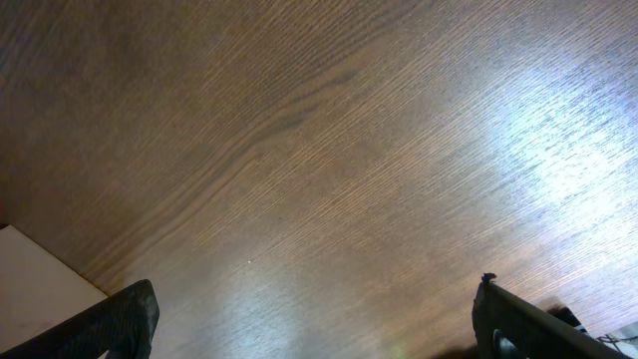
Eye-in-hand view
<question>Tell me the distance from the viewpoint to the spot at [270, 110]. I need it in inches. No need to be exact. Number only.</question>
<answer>10</answer>
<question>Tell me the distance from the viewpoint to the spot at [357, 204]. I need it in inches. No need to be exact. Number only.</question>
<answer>11</answer>
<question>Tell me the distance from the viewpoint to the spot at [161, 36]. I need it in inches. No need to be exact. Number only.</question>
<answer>9</answer>
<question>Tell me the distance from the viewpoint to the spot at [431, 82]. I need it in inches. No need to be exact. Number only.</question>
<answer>9</answer>
